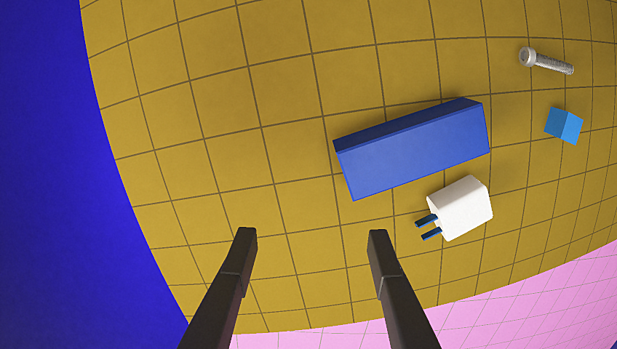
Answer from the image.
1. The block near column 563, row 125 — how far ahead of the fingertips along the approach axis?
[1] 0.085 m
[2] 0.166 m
1
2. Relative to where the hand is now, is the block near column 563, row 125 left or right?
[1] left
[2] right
2
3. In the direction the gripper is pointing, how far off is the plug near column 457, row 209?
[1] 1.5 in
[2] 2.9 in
2
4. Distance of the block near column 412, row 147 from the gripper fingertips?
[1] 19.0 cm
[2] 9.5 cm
2
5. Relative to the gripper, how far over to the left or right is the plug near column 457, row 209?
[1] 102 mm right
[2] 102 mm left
1
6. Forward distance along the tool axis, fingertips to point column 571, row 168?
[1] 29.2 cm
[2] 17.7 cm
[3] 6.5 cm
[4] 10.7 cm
4
